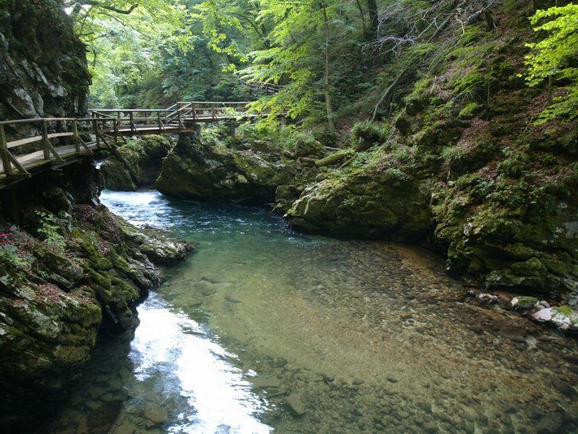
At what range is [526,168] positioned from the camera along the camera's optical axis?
354 inches

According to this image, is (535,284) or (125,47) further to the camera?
(125,47)

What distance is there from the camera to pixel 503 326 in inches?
291

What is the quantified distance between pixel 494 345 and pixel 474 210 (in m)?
4.12

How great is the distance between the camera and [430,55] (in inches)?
601

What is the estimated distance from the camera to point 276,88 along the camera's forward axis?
27.5m

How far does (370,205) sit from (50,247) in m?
9.75

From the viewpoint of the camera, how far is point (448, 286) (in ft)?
30.1

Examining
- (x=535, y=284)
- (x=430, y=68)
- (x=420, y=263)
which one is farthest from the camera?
(x=430, y=68)

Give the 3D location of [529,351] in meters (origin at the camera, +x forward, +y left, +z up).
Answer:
(6.62, -4.72, -2.63)

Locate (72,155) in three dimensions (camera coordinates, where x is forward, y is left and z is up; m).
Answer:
(9.07, 5.51, 1.57)

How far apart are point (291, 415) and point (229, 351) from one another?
6.83 ft

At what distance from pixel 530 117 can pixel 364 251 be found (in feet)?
20.7

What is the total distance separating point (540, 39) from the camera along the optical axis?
10.2 m

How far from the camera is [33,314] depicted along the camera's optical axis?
5.37 metres

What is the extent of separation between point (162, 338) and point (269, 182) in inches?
448

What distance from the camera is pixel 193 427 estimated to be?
5.44 metres

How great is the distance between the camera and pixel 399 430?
5.16 m

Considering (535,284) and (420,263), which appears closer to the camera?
(535,284)

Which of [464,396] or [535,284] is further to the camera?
[535,284]

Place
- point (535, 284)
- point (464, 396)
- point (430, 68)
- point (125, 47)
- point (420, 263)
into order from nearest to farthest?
point (464, 396), point (535, 284), point (420, 263), point (430, 68), point (125, 47)

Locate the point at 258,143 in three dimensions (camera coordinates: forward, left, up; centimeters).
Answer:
(1941, 165, 406)

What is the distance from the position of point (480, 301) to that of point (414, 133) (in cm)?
698
